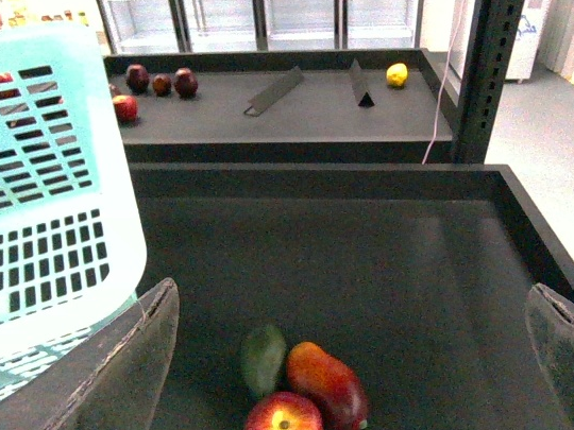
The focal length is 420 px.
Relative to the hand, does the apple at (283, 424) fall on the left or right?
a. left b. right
a
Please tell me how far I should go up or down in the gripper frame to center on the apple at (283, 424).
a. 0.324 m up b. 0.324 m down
b
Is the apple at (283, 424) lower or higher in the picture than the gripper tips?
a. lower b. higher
a
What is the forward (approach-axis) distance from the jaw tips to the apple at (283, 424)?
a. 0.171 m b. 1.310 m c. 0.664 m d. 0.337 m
a
